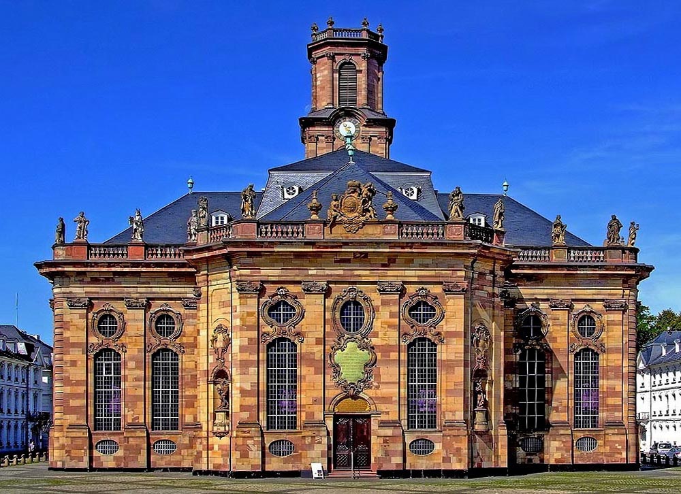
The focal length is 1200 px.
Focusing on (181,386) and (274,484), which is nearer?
(274,484)

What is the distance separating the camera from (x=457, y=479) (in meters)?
55.9

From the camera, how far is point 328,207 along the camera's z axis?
197 ft

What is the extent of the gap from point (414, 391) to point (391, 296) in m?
4.70

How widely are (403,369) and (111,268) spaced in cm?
1772

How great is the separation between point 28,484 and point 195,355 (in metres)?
13.5

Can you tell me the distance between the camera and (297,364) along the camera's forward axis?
189 ft

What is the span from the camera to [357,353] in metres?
57.6

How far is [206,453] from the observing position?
59312 millimetres

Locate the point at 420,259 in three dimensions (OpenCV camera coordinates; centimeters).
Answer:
(387, 61, 5800)

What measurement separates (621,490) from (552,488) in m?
2.91

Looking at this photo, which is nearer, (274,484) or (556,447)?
(274,484)

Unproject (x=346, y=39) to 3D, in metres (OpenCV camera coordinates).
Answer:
(0.38, -13.71, 79.31)

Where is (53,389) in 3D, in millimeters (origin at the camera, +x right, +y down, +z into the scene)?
(-15438, 7673, 64500)

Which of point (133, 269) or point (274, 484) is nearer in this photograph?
point (274, 484)

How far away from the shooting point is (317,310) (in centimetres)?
5769

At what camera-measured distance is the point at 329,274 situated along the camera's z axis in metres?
57.9

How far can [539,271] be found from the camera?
6644 cm

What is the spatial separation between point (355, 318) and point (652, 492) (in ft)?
54.2

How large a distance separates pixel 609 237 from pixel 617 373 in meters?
7.58

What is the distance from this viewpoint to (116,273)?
65062 mm
